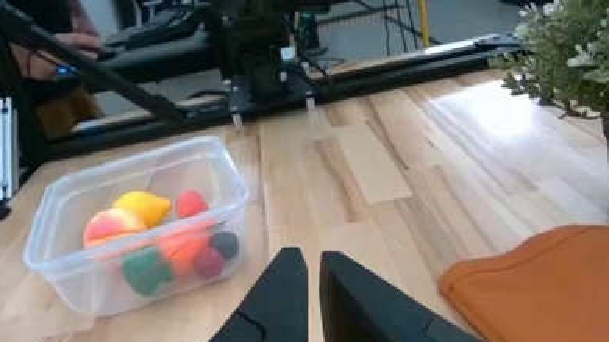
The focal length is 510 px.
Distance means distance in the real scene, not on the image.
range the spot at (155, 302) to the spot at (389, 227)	19.9 centimetres
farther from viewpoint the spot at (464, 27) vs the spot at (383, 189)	the spot at (464, 27)
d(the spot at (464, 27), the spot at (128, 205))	455.6 centimetres
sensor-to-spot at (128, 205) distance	45.0 centimetres
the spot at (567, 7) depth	32.4 centimetres
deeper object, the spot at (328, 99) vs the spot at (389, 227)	the spot at (328, 99)
